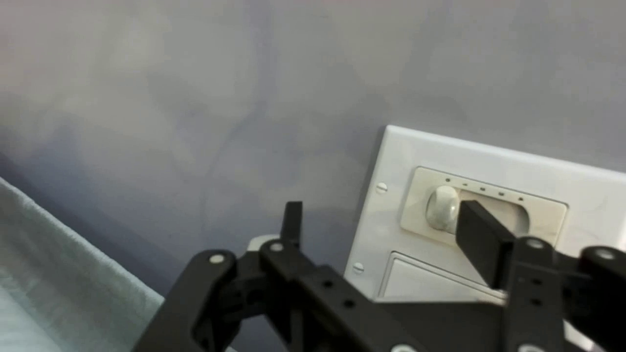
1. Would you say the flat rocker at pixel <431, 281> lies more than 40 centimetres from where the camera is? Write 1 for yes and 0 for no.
0
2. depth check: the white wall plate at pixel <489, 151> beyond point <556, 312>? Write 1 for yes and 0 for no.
1
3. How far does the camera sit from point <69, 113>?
35.6 centimetres.
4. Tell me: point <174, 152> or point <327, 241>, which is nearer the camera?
Point <327, 241>.
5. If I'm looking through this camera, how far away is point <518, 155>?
16.7 centimetres.
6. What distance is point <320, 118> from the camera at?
22.4 centimetres.
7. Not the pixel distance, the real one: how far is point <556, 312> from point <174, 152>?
26.8 centimetres.
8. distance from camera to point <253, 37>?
25.0 centimetres.
